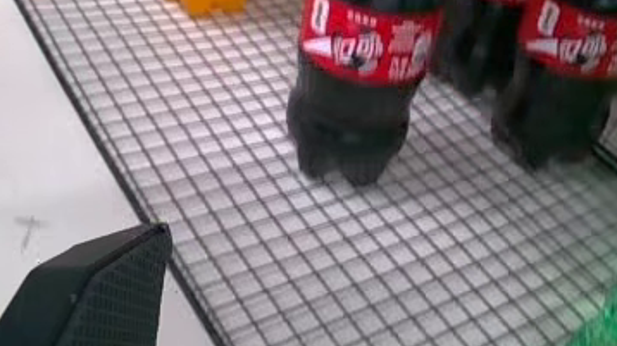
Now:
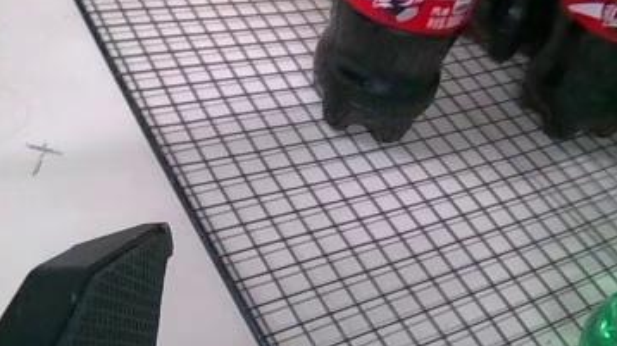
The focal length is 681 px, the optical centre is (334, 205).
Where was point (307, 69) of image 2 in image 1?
[282, 122]
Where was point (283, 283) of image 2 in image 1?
[267, 333]
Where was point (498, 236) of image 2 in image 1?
[476, 270]
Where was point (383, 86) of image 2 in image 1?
[353, 135]
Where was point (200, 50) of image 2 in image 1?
[178, 111]
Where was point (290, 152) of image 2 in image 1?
[268, 204]
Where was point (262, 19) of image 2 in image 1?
[237, 76]
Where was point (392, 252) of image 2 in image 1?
[372, 294]
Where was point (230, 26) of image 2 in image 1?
[205, 86]
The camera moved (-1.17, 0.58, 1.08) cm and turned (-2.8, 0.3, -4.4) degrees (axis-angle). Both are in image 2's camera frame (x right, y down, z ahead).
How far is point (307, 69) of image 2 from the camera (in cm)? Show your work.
Same point in image 1: (282, 122)
Lens distortion: small
Corrected for the turn = (282, 122) rotated by (2.8, -0.3, 4.4) degrees = (286, 84)
Parallax in x = 286 − 307 = -21 px
Pixels from centre = 286 − 334 = -48 px
Depth = (focal length × move right − pixels from centre × move ahead) ÷ parallax = (681 × (-1.17) − (-48) × 1.08) ÷ (-21) = (-796.77 − (-51.84)) ÷ (-21) = -744.93 ÷ (-21) = 35.5 cm
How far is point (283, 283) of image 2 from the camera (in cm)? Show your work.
Same point in image 1: (267, 333)
Lens distortion: small
Corrected for the turn = (267, 333) rotated by (2.8, -0.3, 4.4) degrees = (256, 293)
Parallax in x = 256 − 283 = -27 px
Pixels from centre = 256 − 334 = -78 px
Depth = (focal length × move right − pixels from centre × move ahead) ÷ parallax = (681 × (-1.17) − (-78) × 1.08) ÷ (-27) = (-796.77 − (-84.24)) ÷ (-27) = -712.53 ÷ (-27) = 26.4 cm
